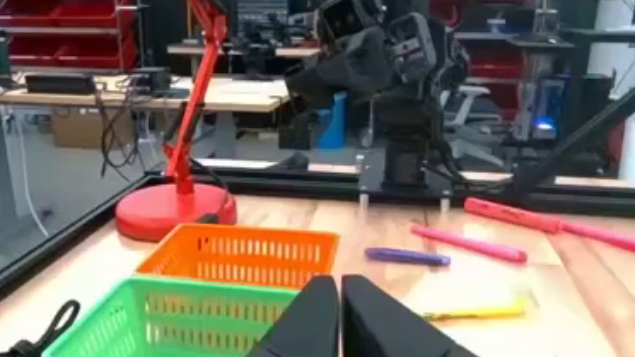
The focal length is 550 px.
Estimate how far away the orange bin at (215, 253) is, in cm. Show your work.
Physical size ≈ 15.5 cm
Opposite edges: (157, 248), (333, 262)
Size in the image = √((333 − 157)² + (262 − 248)²) = 177 px
Depth = focal length × physical size ÷ size in the image = 550 × 15.5 ÷ 177 = 48.2 cm
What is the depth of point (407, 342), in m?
0.075
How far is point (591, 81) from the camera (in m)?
3.722
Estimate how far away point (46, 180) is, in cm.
371.6
